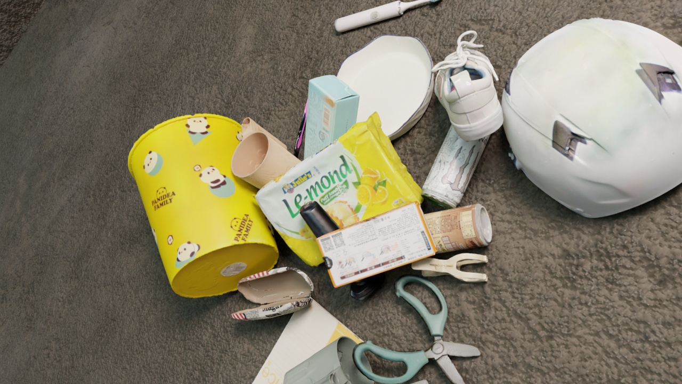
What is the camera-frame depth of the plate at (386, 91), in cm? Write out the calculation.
Edge pixels: (392, 34), (392, 140)
Real span across the line of sight ≈ 18.3 cm
Span in the image = 140 - 34 = 106 px
Focal length ≈ 490 px
Distance from the camera = focal length · real span / span in the image = 490 · 18.3 / 106 = 84.6 cm
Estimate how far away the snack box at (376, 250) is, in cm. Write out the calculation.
Edge pixels: (326, 263), (427, 227)
Real span across the line of sight ≈ 14.8 cm
Span in the image = √((427 - 326)² + (263 - 227)²) = 107 px
Distance from the camera = focal length · real span / span in the image = 490 · 14.8 / 107 = 67.8 cm
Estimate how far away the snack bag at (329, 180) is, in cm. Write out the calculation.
Edge pixels: (277, 231), (398, 155)
Real span across the line of sight ≈ 22.4 cm
Span in the image = √((398 - 277)² + (231 - 155)²) = 143 px
Distance from the camera = focal length · real span / span in the image = 490 · 22.4 / 143 = 76.8 cm
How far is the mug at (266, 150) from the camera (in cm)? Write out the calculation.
Edge pixels: (243, 119), (299, 162)
Real span across the line of sight ≈ 12.1 cm
Span in the image = √((299 - 243)² + (162 - 119)²) = 71 px
Distance from the camera = focal length · real span / span in the image = 490 · 12.1 / 71 = 83.5 cm
